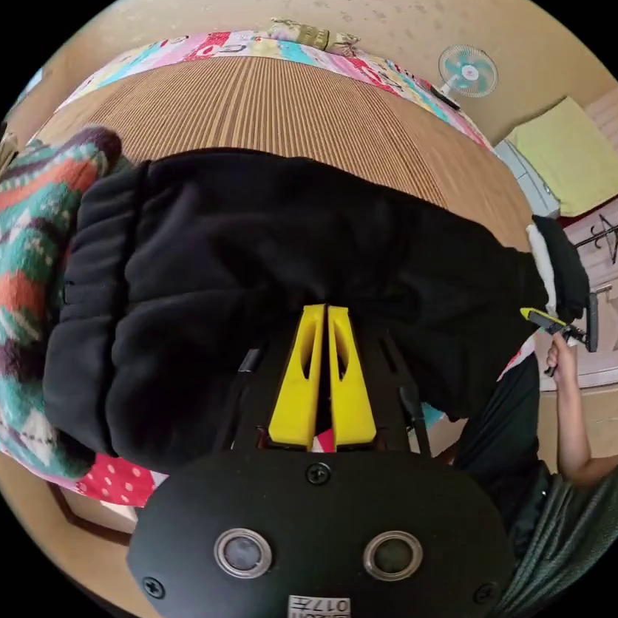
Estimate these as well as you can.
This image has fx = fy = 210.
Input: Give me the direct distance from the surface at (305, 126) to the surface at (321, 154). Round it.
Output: 9 cm.
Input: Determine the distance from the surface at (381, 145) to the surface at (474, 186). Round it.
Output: 39 cm.
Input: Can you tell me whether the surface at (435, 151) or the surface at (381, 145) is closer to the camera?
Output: The surface at (381, 145).
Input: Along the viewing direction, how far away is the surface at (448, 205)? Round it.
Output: 37 cm.
